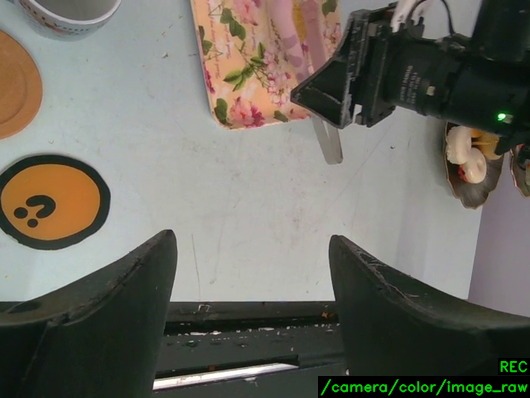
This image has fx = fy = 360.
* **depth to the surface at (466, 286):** 31.1 inches
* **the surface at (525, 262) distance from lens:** 30.2 inches
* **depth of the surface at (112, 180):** 13.0 inches
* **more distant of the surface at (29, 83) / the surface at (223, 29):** The surface at (223, 29)
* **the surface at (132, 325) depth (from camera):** 3.8 inches
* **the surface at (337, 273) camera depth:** 5.3 inches
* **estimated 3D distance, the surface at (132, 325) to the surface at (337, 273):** 3.0 inches
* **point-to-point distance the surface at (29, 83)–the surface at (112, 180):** 4.0 inches
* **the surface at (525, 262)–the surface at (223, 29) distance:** 30.8 inches
